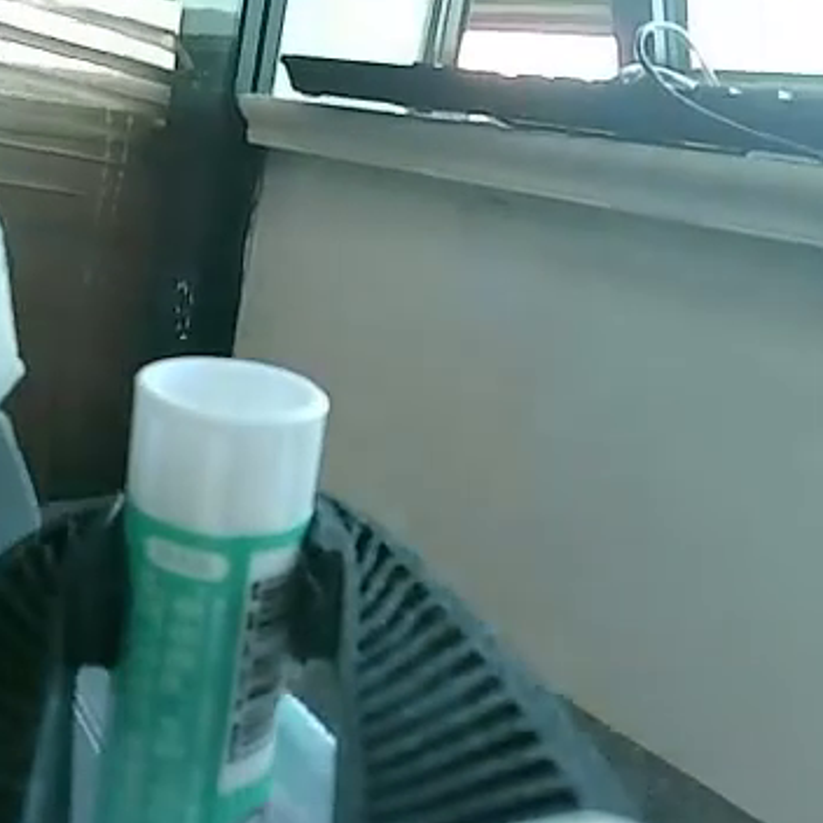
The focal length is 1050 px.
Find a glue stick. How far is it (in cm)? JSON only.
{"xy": [227, 431], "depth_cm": 10.9}
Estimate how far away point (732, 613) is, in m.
0.457
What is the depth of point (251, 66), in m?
0.681
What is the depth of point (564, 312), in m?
0.519
